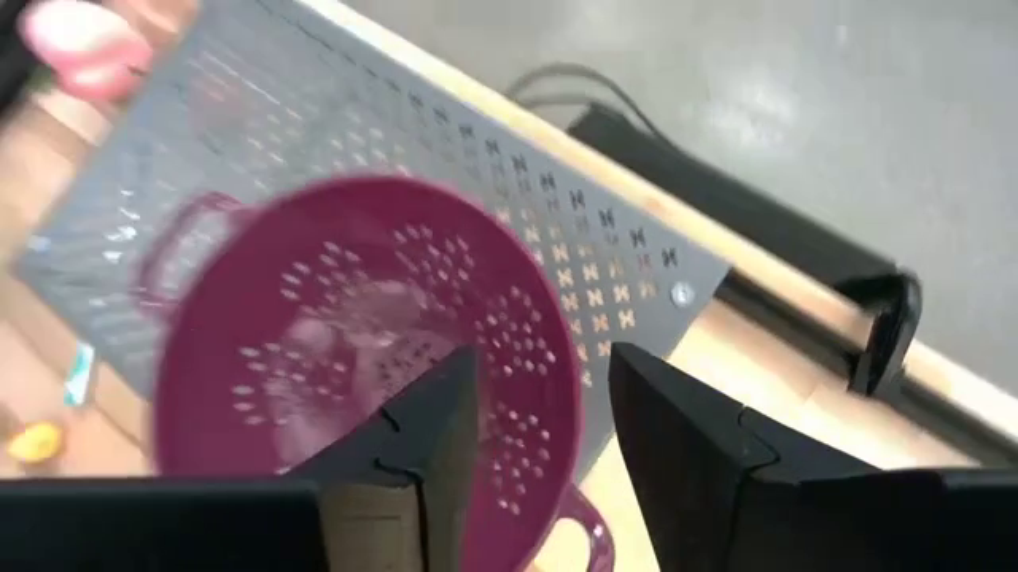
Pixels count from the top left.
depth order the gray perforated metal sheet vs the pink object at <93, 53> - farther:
pink object
